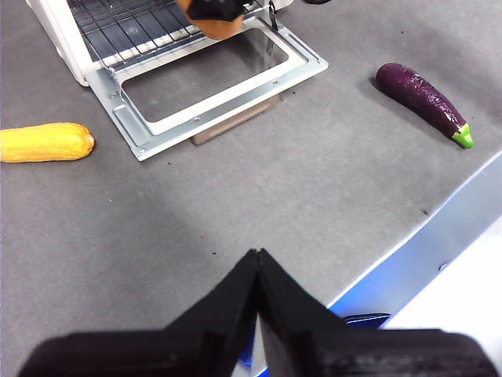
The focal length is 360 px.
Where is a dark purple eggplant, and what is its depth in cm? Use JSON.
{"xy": [423, 97], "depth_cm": 50.3}
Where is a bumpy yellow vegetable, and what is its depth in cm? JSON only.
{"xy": [46, 141], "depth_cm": 41.9}
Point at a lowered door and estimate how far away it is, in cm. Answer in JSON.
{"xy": [220, 82], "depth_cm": 53.1}
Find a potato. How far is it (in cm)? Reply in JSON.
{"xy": [221, 29], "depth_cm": 40.8}
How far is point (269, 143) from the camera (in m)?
0.49
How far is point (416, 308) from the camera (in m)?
0.40
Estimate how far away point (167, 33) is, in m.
0.51
